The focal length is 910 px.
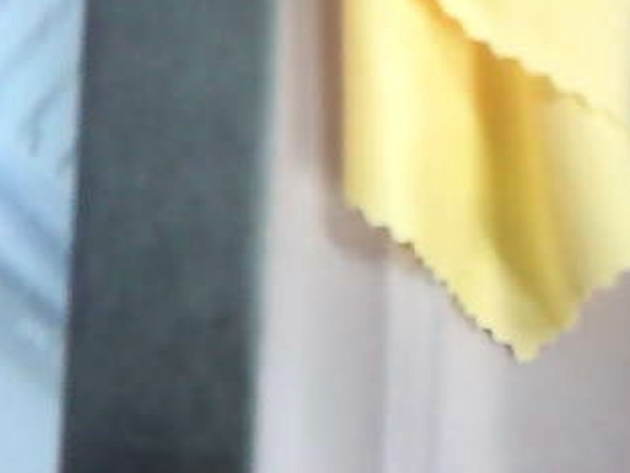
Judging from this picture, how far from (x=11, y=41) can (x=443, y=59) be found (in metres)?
0.093

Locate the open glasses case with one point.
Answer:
(168, 164)

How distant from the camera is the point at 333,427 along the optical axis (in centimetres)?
15.2

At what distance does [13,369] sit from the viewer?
185 mm

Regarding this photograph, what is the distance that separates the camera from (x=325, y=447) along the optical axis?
15.2 centimetres

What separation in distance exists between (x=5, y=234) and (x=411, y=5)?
9.7cm

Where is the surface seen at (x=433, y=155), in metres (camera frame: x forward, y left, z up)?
(0.141, -0.018, 0.012)

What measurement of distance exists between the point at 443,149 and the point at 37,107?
0.089m

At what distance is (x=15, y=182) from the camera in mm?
183

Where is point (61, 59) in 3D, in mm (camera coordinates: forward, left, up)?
(187, 53, 37)

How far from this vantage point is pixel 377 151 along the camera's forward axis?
0.458ft

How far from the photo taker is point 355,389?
15.3 centimetres

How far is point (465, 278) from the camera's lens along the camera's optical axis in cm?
14.6

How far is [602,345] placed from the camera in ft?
0.527
